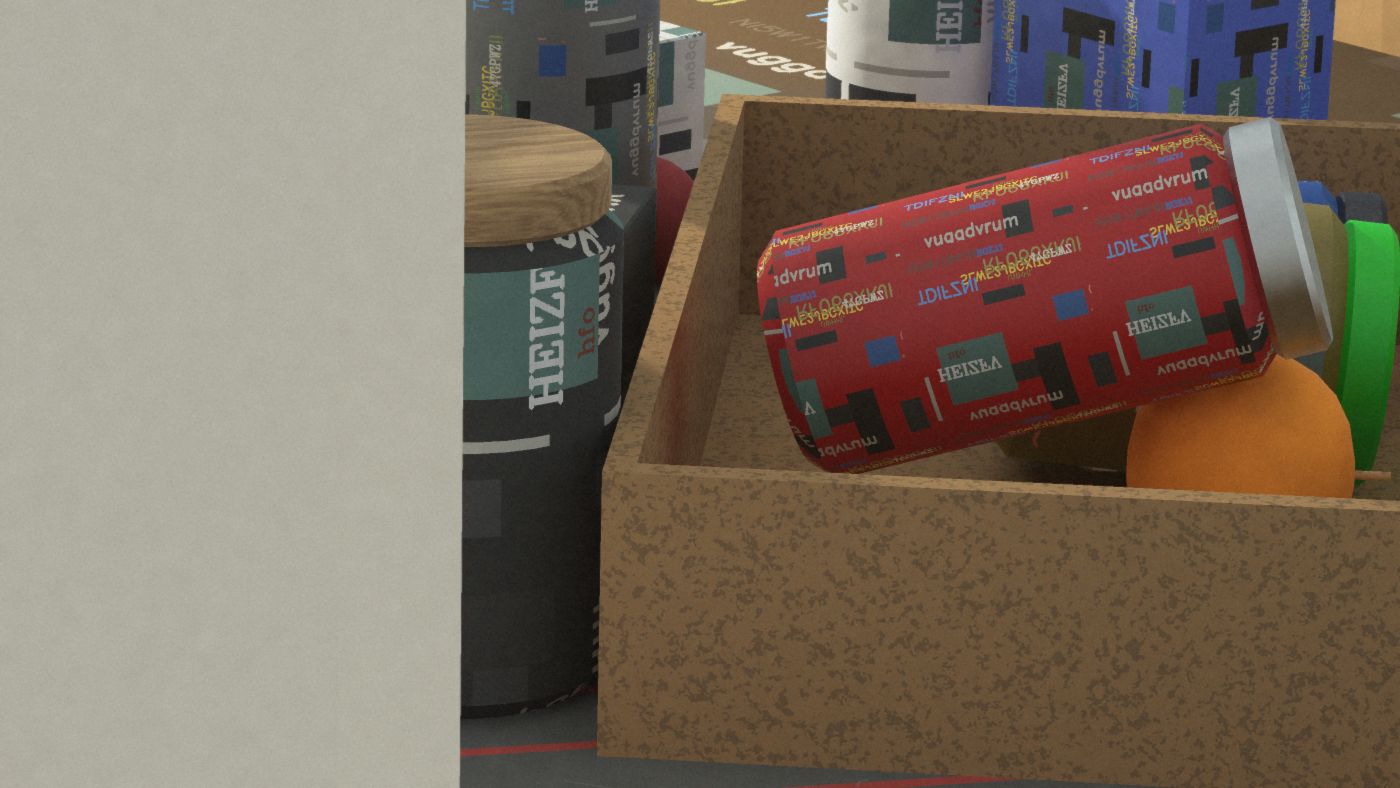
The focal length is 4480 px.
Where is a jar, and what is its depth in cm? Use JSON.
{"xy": [1041, 296], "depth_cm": 116.7}
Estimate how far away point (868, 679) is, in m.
1.107
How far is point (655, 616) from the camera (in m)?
1.106
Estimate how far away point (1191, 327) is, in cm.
116.5
